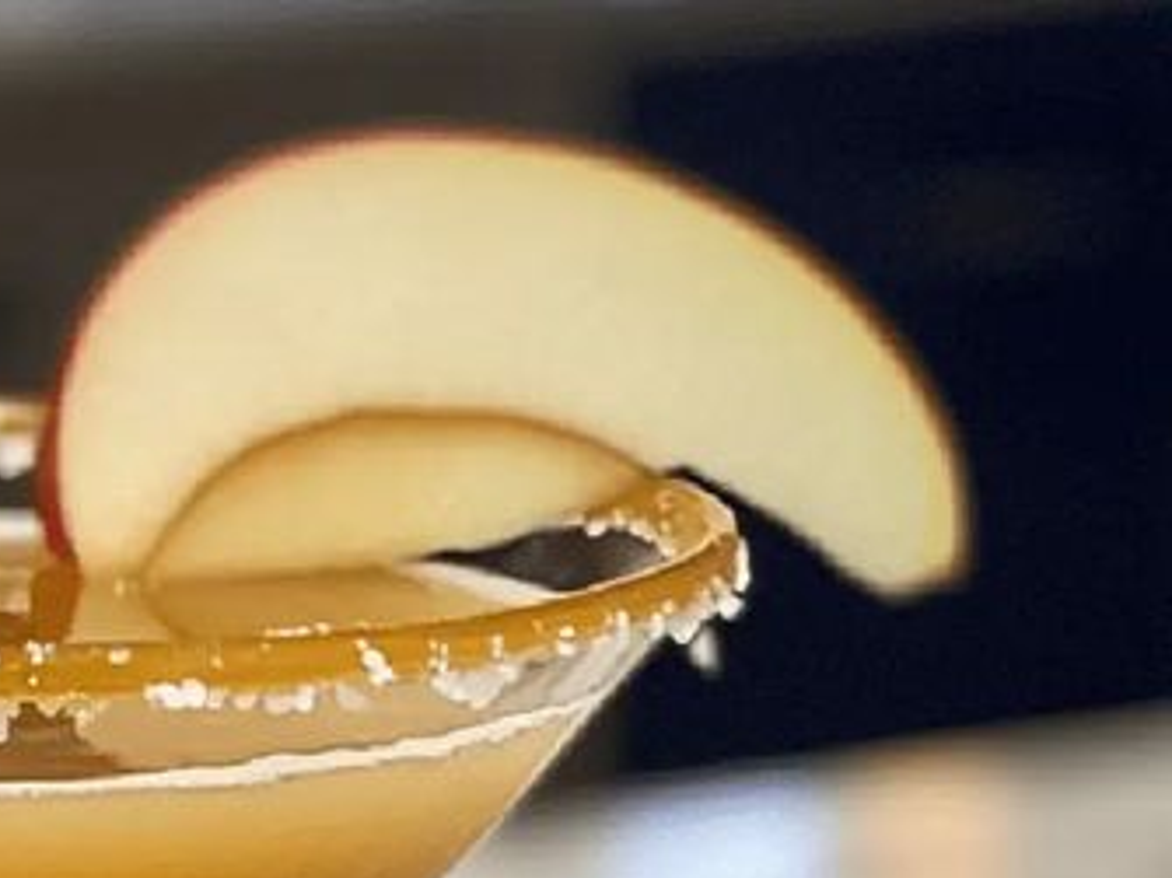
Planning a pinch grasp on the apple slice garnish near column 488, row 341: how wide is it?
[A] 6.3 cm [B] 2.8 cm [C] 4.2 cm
[B]

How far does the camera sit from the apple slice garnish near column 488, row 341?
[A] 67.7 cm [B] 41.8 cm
[B]

